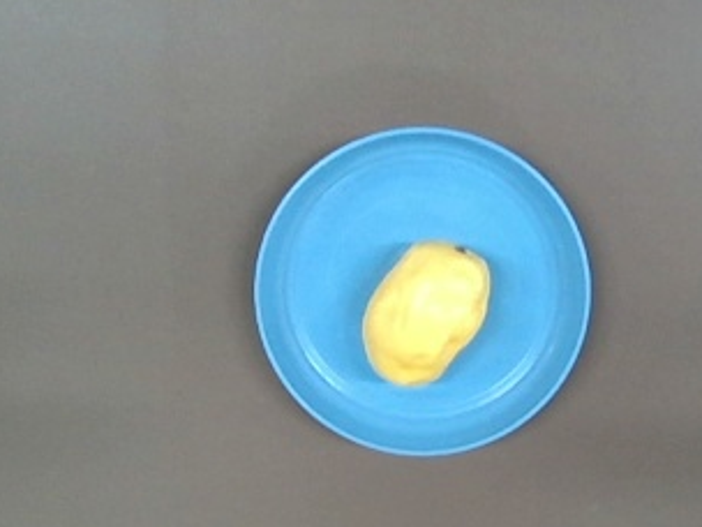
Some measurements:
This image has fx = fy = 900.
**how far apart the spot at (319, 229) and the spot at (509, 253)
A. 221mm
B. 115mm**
B.

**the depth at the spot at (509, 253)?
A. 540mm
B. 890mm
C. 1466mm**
A.

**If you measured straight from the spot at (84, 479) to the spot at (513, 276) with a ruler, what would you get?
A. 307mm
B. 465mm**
A.

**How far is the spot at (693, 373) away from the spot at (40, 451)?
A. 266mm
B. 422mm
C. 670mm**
B.

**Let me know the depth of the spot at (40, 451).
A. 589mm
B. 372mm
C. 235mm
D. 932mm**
A.

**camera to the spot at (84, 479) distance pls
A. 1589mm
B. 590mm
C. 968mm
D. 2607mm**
B.

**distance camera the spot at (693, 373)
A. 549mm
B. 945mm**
A.

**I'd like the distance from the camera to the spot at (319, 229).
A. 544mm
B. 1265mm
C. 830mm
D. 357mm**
A.

